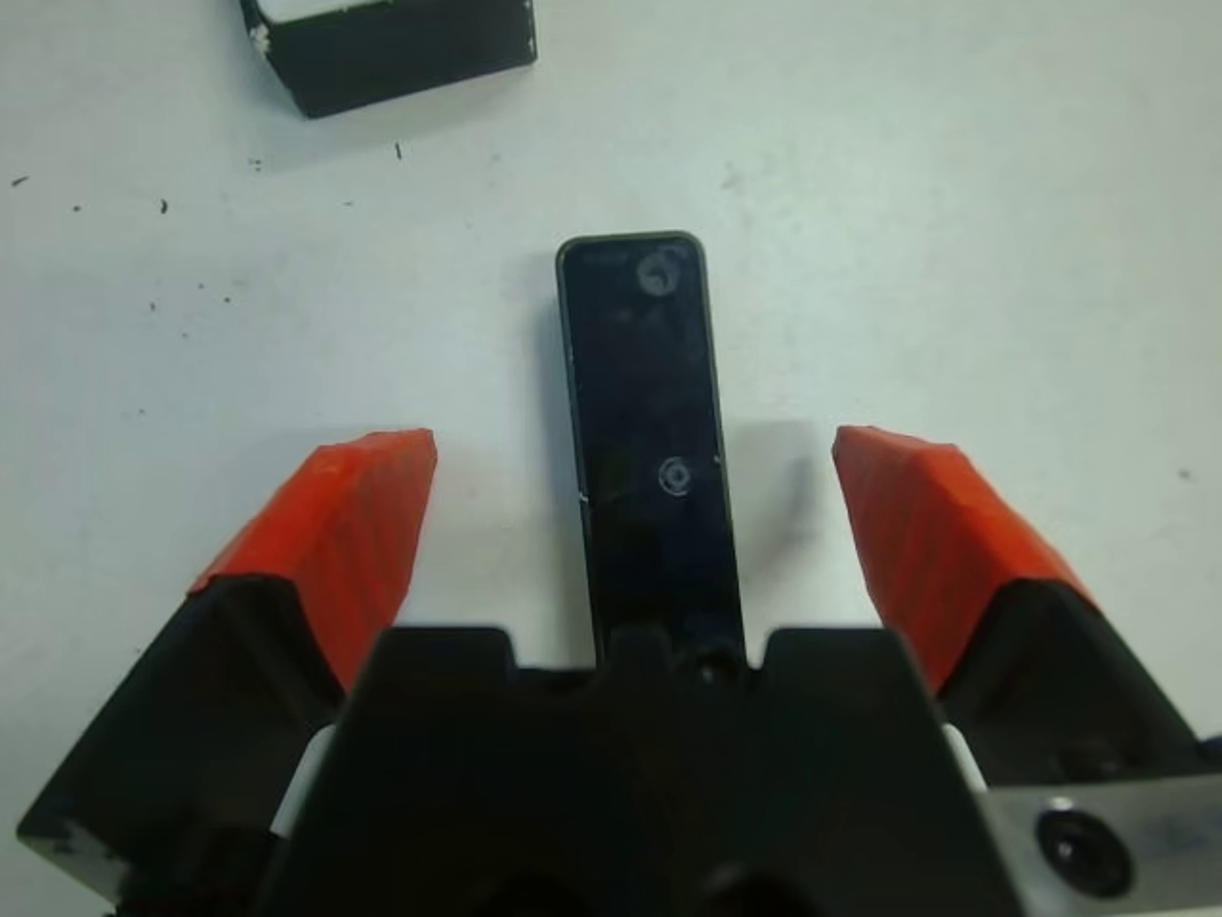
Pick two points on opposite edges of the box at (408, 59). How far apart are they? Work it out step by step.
True size ≈ 5.0 cm
Opposite edges: (264, 59), (537, 59)
Size in the image = 537 − 264 = 273 px
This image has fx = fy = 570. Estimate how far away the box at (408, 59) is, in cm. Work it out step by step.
Distance from the camera = focal length × true size / size in the image = 570 × 5.0 / 273 = 10.4 cm
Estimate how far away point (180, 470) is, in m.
0.12
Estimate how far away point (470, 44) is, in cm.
10.8
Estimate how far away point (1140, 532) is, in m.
0.13
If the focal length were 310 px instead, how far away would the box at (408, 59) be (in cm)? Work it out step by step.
Distance from the camera = focal length × true size / size in the image = 310 × 5.0 / 273 = 5.7 cm
